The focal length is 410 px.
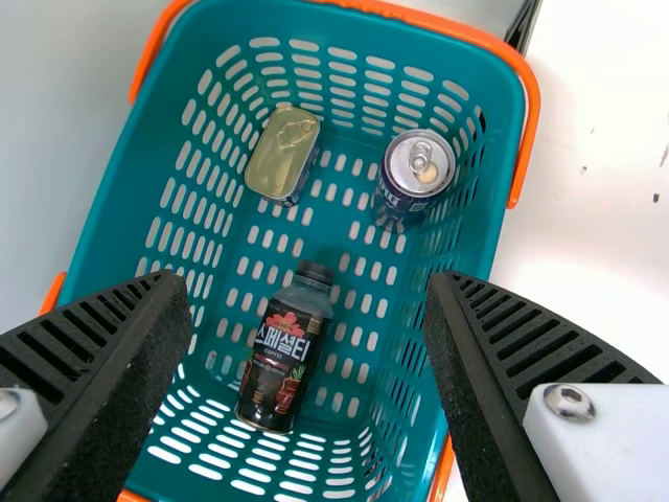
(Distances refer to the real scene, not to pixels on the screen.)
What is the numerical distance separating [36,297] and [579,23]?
20.31 inches

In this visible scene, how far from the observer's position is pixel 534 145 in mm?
327

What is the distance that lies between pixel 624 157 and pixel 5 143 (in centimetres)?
51.7

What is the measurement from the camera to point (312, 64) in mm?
377

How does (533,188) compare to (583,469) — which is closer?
(583,469)

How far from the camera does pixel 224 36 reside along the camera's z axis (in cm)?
33.4

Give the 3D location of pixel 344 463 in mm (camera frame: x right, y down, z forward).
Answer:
(9, 191, 354)

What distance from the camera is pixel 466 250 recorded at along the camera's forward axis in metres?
0.281

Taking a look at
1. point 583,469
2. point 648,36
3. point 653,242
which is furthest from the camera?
point 648,36

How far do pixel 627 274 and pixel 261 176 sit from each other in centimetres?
33.6

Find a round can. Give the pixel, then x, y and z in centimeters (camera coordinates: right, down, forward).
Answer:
[417,165], at (6.4, -6.1, 31.5)

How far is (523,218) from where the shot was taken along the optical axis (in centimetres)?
31.9

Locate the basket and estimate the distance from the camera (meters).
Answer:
[110,225], 0.278 meters

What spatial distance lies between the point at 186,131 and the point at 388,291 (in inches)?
10.23

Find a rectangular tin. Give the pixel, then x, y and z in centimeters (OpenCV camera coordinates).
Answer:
[282, 152], at (-5.5, -9.8, 43.2)

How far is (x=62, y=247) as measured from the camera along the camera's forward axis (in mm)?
349

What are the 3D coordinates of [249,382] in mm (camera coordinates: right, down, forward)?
(-80, 129, 381)

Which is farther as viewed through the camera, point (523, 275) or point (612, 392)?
point (523, 275)

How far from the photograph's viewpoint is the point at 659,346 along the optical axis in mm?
300

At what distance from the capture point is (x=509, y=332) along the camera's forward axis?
0.093m
